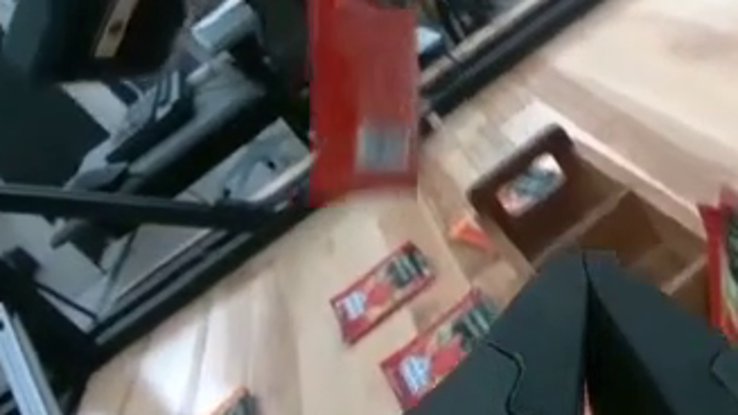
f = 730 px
Along the camera's viewing axis, the point at [520, 312] is 82 millimeters out.
Between the point at [71, 312] and the point at [700, 75], the greater distance from the camera belongs to the point at [71, 312].
Weighing the point at [411, 398] against the point at [269, 380] for camera distance, the nearer is the point at [411, 398].
Looking through the camera, the point at [14, 377] is about 725 millimeters away.
The camera's distance to the point at [98, 377] comes out to 765 millimeters.
